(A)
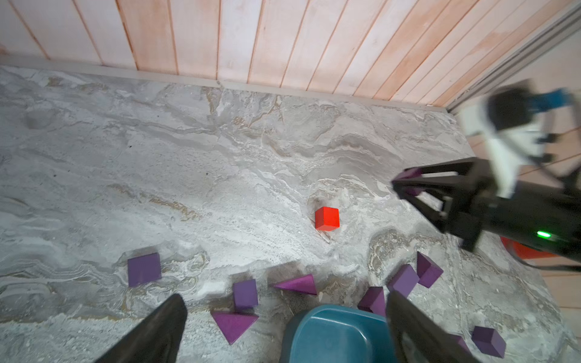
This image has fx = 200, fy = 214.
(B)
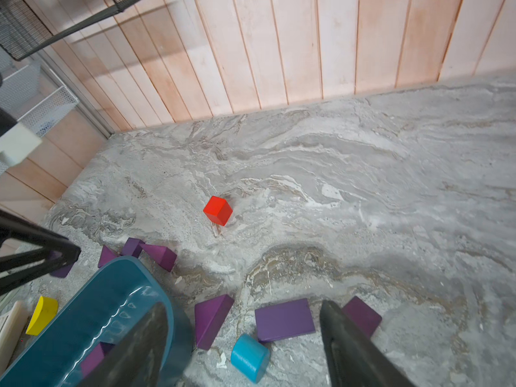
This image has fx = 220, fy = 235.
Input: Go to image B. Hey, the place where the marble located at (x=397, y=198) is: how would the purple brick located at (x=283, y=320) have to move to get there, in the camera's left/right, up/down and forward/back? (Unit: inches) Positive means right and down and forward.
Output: [+6.2, -4.8, +1.9]
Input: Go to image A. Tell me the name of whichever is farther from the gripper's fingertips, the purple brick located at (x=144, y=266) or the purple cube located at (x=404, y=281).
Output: purple cube
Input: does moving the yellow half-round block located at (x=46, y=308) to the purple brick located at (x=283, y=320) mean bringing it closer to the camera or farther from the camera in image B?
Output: closer
